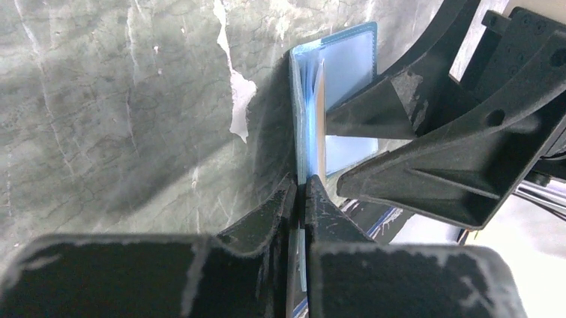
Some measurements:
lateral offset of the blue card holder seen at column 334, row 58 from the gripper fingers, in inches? 0.6 in right
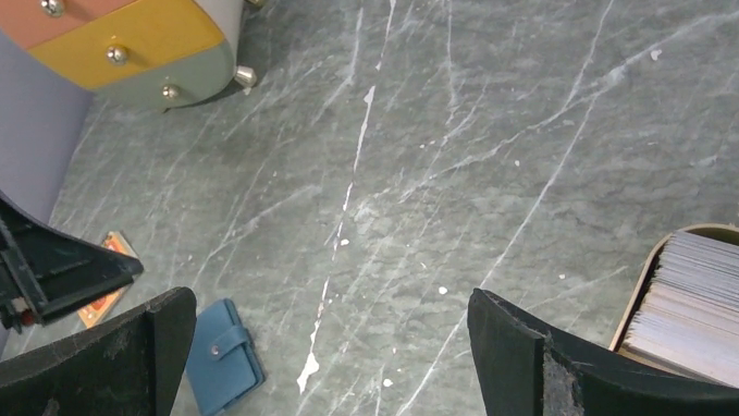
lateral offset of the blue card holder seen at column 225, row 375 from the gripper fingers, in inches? 4.7 in left
